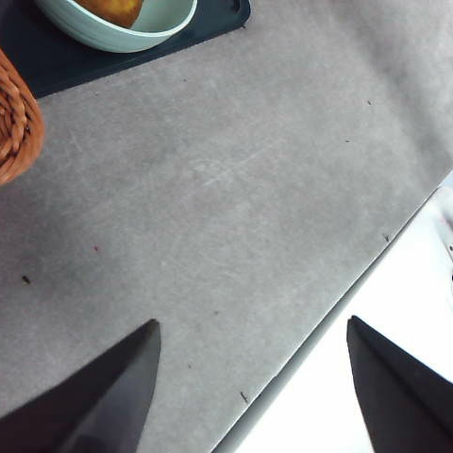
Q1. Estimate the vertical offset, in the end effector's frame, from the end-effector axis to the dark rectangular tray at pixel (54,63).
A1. 0.073 meters up

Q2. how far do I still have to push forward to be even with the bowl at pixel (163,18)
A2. 0.254 meters

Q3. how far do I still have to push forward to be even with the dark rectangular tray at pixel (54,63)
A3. 0.209 meters

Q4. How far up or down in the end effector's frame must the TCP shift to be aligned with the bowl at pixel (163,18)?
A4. 0.105 meters up

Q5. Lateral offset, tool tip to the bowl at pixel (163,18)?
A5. 0.070 meters left

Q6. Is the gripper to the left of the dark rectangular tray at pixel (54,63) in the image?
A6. no

